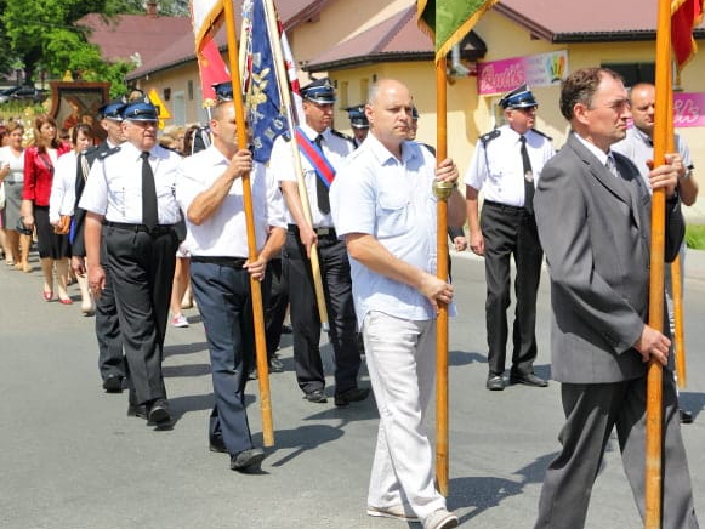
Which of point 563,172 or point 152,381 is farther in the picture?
point 152,381

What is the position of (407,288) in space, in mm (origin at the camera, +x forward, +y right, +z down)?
(5665, 244, 106)

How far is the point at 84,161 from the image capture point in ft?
33.5

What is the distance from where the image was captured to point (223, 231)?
7113 millimetres

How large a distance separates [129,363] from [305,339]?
134 centimetres

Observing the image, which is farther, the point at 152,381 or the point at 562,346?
the point at 152,381

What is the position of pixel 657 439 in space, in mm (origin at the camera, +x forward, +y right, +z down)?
(4528, 1092, 629)

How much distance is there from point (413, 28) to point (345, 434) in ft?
75.9

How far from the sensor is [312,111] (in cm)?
889

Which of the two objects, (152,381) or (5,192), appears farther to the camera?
(5,192)

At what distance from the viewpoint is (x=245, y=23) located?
8690 millimetres

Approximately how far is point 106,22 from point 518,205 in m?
69.7

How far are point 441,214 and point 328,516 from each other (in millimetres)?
1530

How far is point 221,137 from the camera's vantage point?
23.7 ft

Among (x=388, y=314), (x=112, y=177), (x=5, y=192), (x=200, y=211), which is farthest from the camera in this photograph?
(x=5, y=192)

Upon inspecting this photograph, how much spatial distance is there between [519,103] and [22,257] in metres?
10.8

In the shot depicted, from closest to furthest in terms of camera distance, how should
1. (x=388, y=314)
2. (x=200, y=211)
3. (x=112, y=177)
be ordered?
(x=388, y=314) → (x=200, y=211) → (x=112, y=177)

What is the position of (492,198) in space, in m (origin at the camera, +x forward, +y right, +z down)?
(9.20, 1.01, -0.48)

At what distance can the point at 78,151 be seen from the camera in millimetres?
12278

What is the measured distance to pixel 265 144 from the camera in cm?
845

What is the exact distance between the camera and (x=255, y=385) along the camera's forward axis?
31.4 ft

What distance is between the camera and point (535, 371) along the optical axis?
31.6ft

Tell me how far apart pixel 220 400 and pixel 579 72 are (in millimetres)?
3045
